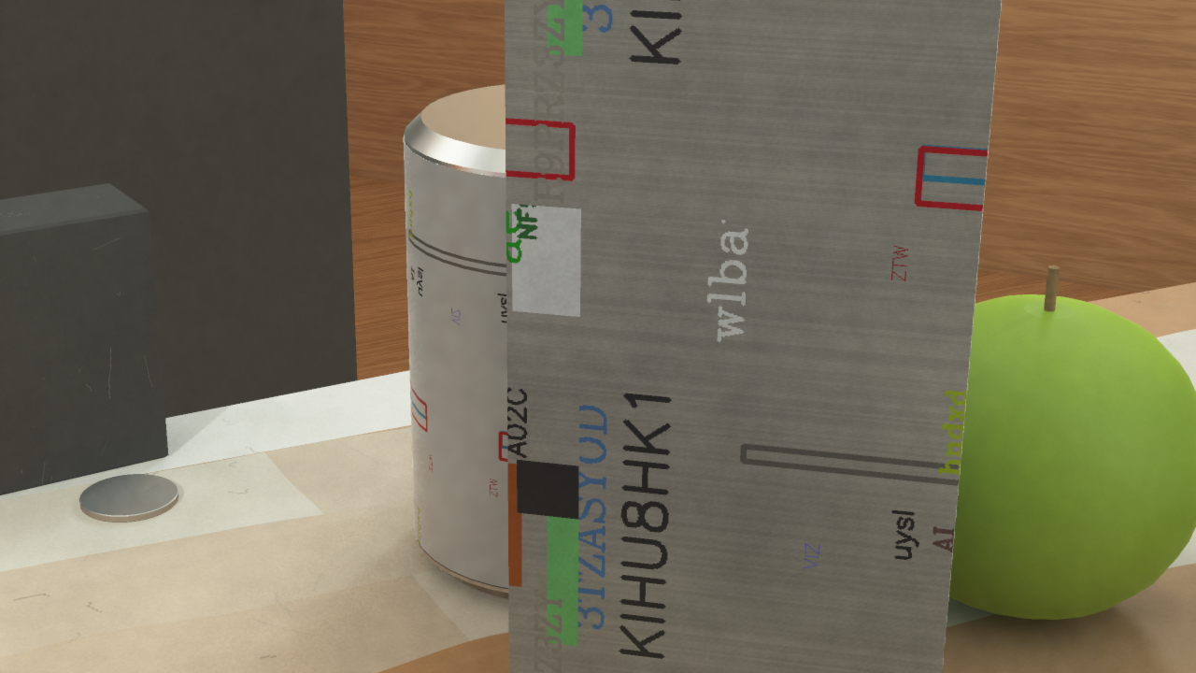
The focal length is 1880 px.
From the viewpoint of this photo, the coin near <129, 498> is 19.2 inches away.
The straight-line distance between the coin near <129, 498> and the spot at <1167, 18> is 102.9 inches.
From where the picture was taken, the spot at <208, 354> is about 35.5 inches away.
The camera is separated from the spot at <1167, 18> by 112.3 inches.
By my estimate, the spot at <911, 338> is 13.7 inches from the camera.
From the spot at <284, 35> to the spot at <208, 354> it is 6.2 inches.
Between the spot at <284, 35> and the spot at <595, 6>, the one lying at greater depth is the spot at <284, 35>.
